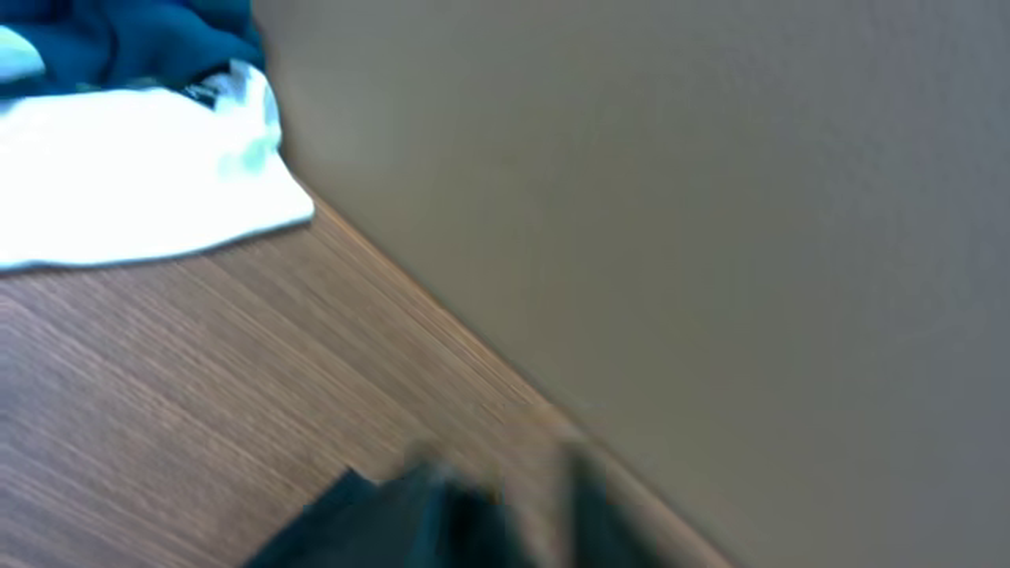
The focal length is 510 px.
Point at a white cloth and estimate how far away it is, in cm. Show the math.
Location: (145, 175)
Edges: (132, 90), (160, 257)
Span in the image = sqrt((160 - 132)^2 + (257 - 90)^2) = 169 px
Physical span ≈ 8.3 cm
Depth = focal length * physical span / span in the image = 510 * 8.3 / 169 = 25.0 cm
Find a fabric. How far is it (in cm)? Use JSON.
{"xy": [111, 44], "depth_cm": 23.8}
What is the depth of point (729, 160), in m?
0.28
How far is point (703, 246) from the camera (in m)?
0.30
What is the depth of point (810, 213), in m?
0.28
